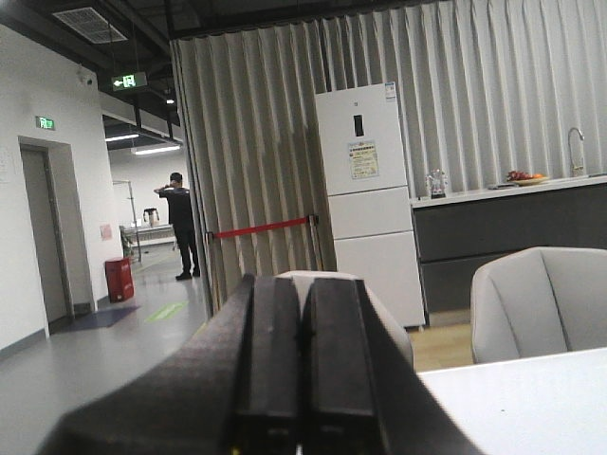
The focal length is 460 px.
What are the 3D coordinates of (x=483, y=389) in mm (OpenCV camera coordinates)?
(310, 317, 813)

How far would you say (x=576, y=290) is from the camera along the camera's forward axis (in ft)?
3.583

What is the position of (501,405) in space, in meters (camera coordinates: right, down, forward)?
(0.315, 0.318, 0.750)

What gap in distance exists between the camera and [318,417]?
0.233ft

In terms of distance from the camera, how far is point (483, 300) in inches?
42.41

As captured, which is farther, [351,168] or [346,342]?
[351,168]

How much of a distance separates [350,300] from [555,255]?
1.202 m

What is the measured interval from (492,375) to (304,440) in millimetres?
900

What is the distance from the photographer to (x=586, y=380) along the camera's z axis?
79.2cm

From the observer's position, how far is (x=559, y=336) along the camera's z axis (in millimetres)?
1083

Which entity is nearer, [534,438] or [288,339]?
[288,339]

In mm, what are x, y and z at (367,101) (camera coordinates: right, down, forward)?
(434, -718, 3195)

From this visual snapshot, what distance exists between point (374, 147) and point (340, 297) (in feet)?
10.407

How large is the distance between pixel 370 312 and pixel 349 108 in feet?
10.487

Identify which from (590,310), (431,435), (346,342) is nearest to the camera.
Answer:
(431,435)

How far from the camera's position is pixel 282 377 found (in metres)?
0.079

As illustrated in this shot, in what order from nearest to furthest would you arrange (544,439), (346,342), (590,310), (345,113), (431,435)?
(431,435), (346,342), (544,439), (590,310), (345,113)

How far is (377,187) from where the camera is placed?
322.6 cm

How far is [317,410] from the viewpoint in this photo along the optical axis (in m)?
0.071

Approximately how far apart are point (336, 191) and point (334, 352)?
10.401ft

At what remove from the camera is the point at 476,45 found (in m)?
3.690

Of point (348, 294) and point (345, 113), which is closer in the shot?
point (348, 294)

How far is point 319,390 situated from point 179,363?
0.92 inches
